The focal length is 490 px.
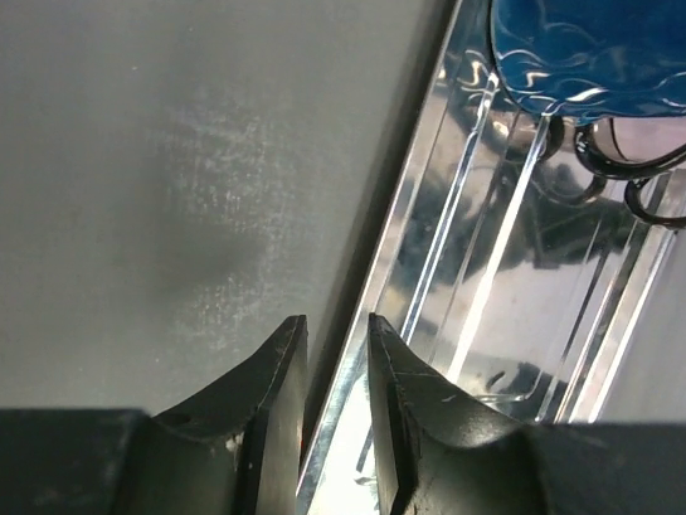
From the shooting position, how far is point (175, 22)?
0.440 feet

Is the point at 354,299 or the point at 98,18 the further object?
the point at 354,299

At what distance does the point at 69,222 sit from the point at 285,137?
70 mm

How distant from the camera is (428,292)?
225mm

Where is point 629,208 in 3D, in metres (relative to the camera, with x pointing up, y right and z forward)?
(0.029, 0.169, 0.291)

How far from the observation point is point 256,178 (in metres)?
0.161

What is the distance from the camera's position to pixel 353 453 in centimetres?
22.7

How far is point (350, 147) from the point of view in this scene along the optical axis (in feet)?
0.587

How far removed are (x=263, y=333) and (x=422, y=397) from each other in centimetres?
10.5

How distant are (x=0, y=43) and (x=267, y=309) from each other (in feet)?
0.357

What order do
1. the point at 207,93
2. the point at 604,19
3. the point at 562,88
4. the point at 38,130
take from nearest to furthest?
the point at 38,130
the point at 207,93
the point at 604,19
the point at 562,88

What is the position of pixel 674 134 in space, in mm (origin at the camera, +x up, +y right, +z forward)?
(56, 150, 225)

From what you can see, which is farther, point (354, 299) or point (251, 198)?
point (354, 299)

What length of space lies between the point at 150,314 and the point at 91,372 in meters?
0.025

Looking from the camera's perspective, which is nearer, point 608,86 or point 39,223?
point 39,223

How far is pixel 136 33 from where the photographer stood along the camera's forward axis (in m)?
0.130

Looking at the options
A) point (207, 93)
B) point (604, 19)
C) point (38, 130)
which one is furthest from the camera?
point (604, 19)

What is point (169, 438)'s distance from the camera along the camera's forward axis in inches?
1.53

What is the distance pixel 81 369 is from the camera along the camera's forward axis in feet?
0.479

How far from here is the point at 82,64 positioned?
125 mm

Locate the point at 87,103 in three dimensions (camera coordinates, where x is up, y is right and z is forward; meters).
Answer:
(0.040, -0.067, 0.128)

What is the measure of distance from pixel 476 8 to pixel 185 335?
16.1cm

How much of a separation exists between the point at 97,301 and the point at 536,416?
27.8 centimetres
